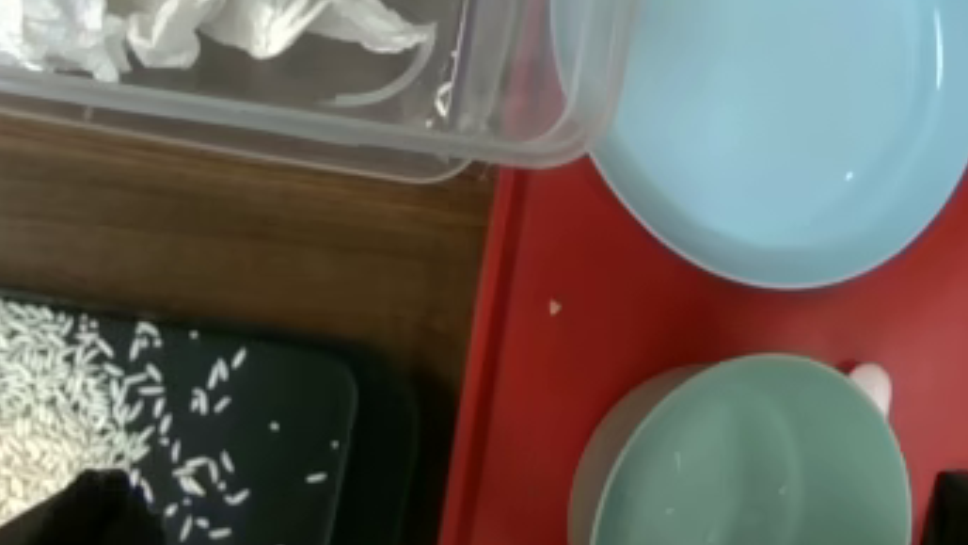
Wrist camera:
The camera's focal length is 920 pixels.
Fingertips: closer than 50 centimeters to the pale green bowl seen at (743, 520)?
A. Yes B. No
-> A.
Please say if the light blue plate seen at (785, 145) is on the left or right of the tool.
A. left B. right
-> B.
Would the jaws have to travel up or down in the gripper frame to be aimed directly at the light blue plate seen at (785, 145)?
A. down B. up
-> A.
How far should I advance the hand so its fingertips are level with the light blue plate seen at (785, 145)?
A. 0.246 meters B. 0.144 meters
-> A.
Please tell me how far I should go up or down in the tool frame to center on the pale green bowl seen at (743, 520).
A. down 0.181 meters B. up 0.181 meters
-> A.
